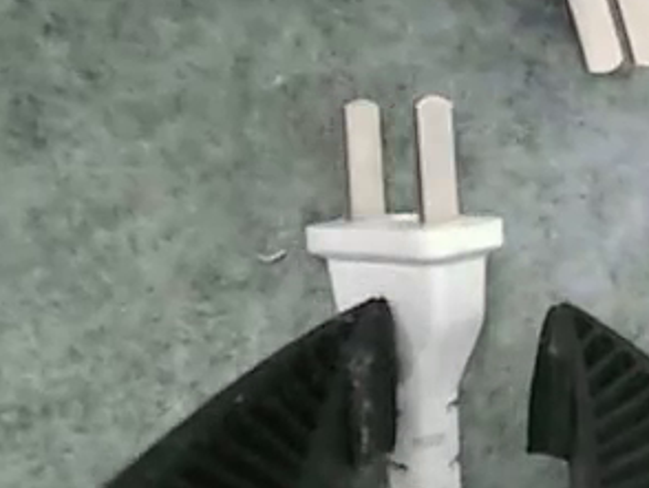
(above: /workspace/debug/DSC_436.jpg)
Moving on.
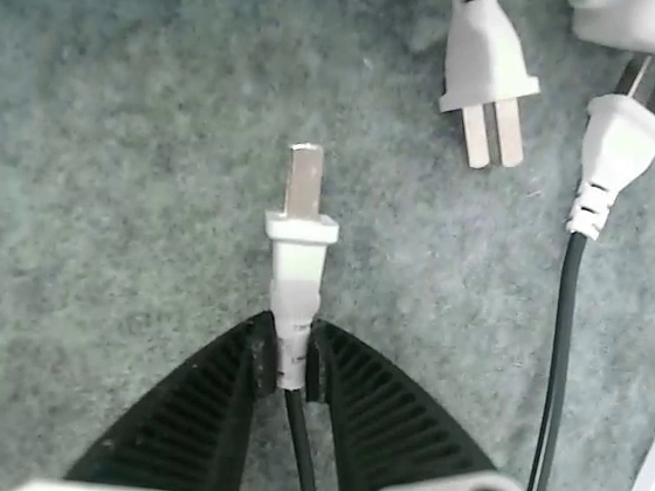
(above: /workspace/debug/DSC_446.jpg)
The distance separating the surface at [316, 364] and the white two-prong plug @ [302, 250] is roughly 25 millimetres.
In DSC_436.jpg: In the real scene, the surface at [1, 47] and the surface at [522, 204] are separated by 70 millimetres, point to point.
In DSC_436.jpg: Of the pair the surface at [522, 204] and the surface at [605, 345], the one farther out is the surface at [522, 204].
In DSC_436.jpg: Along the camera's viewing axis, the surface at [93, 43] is 124 millimetres out.
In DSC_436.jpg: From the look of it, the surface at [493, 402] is 142 millimetres from the camera.
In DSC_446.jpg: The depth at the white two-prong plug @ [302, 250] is 115 millimetres.
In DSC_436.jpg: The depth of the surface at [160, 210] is 128 millimetres.
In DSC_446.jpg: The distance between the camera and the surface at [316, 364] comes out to 114 millimetres.
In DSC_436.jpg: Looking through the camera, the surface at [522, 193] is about 140 millimetres away.
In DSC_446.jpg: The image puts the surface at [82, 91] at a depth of 104 millimetres.
